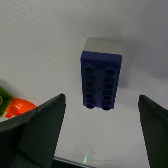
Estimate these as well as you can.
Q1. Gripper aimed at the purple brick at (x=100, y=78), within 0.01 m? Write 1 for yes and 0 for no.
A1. 0

